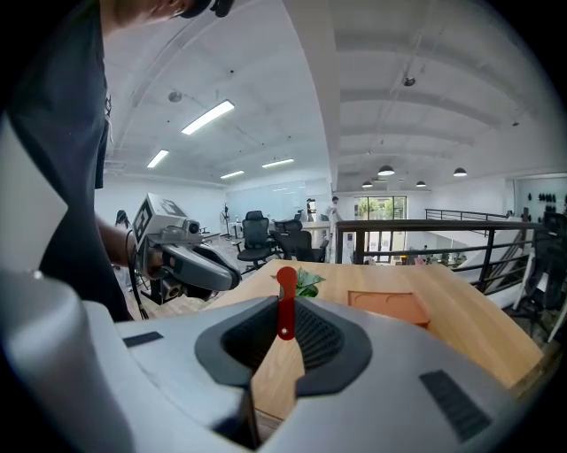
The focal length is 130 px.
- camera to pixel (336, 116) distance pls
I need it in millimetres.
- That's 1229 mm.
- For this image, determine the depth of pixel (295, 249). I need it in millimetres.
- Somewhere near 1642 mm.
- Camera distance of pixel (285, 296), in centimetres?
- That's 11.3 cm.
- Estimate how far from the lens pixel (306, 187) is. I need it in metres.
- I'd estimate 5.476 m.
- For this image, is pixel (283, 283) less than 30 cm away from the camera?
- yes
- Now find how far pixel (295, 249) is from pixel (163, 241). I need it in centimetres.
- Around 154.2 cm.
